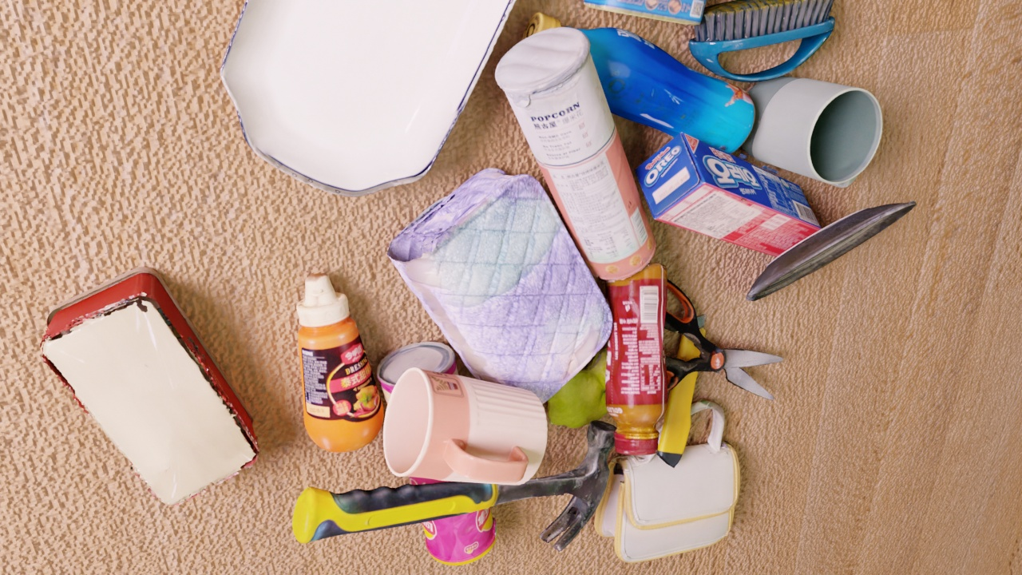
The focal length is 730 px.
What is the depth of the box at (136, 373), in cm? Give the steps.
Opposite edges: (86, 293), (213, 484)
Actual size across the line of sight ≈ 17.1 cm
Apparent size = √((213 - 86)² + (484 - 293)²) = 229 px
Distance from the camera = focal length · actual size / apparent size = 730 · 17.1 / 229 = 54.5 cm
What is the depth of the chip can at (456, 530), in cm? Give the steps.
Opposite edges: (409, 344), (473, 562)
Actual size across the line of sight ≈ 20.9 cm
Apparent size = √((473 - 409)² + (562 - 344)²) = 227 px
Distance from the camera = focal length · actual size / apparent size = 730 · 20.9 / 227 = 67.2 cm
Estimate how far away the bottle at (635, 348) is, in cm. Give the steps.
Opposite edges: (636, 273), (635, 454)
Actual size across the line of sight ≈ 16.8 cm
Apparent size = √((636 - 635)² + (454 - 273)²) = 181 px
Distance from the camera = focal length · actual size / apparent size = 730 · 16.8 / 181 = 67.8 cm
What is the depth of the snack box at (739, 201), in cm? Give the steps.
Opposite edges: (642, 163), (808, 237)
Actual size across the line of sight ≈ 16.4 cm
Apparent size = √((808 - 642)² + (237 - 163)²) = 182 px
Distance from the camera = focal length · actual size / apparent size = 730 · 16.4 / 182 = 65.8 cm
